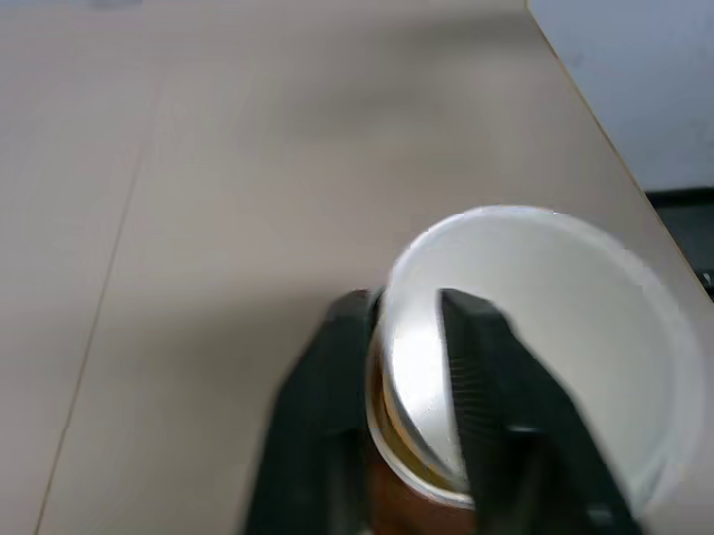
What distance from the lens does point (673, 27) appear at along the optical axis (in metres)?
0.861

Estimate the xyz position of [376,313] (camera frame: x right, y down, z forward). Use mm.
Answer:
(4, 9, 88)

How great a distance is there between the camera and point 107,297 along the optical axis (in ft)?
0.968

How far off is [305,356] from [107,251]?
0.983 feet

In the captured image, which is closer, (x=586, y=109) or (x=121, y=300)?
(x=121, y=300)

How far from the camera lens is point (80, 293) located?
298 millimetres

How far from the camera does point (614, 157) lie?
352 mm

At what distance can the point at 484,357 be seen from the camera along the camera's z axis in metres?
0.071

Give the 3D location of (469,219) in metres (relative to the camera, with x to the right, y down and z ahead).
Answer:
(0.027, -0.012, 0.105)

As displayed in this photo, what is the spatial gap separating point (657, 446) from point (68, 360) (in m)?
0.304

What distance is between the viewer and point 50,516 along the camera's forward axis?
0.223 meters

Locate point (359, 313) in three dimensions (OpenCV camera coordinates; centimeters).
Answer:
(0.0, 0.8, 8.2)

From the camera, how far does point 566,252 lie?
0.343 ft

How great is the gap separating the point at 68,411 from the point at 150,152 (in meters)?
0.221

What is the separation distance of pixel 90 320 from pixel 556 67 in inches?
17.80

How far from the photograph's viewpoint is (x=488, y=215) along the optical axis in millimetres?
105

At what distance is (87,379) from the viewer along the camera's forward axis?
10.35 inches

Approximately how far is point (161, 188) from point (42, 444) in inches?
7.69

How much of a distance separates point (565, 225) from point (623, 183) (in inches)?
11.26
